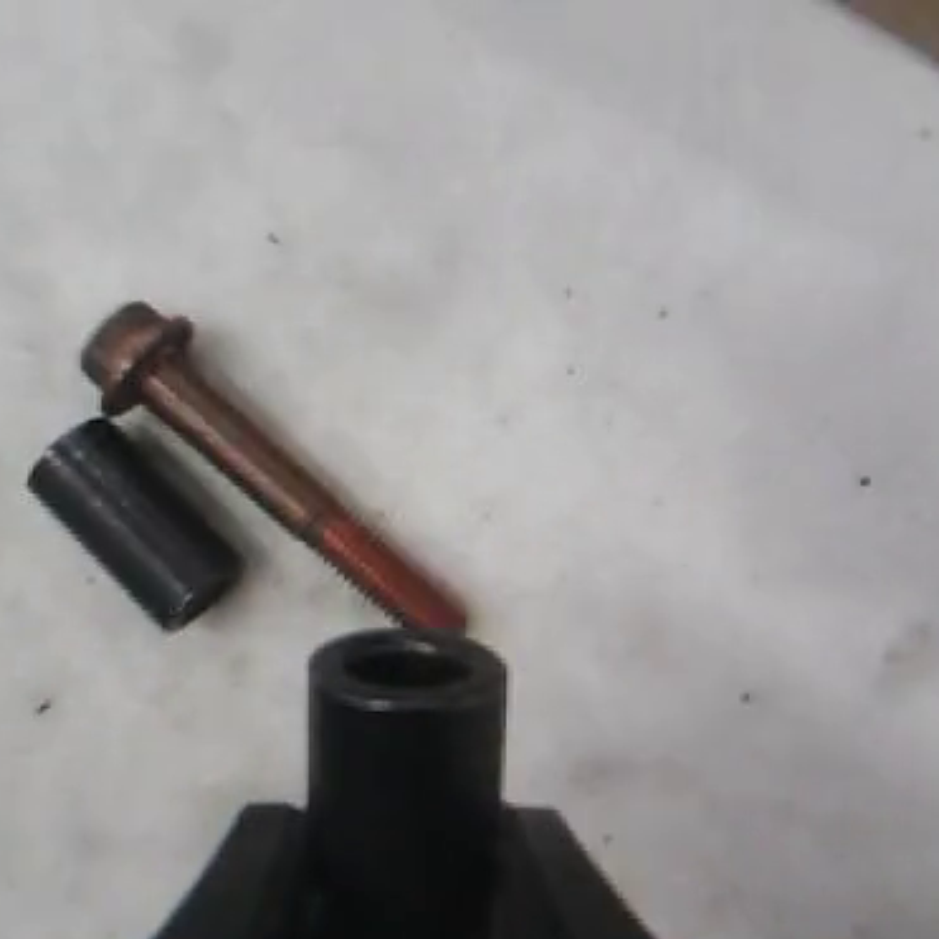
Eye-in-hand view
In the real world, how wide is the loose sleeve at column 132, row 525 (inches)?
approximately 0.7 inches

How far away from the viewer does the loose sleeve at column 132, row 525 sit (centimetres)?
approximately 18.7 centimetres

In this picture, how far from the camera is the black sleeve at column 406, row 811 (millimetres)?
approximately 105 millimetres

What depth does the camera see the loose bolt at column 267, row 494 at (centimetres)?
approximately 18.7 centimetres

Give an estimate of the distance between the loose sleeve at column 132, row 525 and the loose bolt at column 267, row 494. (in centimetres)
approximately 2.1 centimetres

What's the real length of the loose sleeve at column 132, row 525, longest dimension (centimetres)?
approximately 3.4 centimetres

